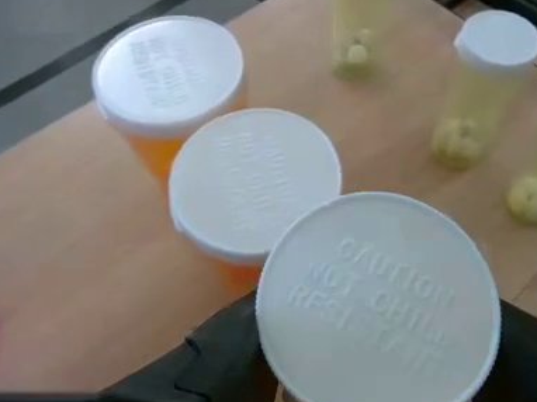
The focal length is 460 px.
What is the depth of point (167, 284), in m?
0.172
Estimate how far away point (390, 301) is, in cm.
8.3
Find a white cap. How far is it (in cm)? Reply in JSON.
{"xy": [377, 315], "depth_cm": 8.2}
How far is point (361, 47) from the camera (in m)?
0.211
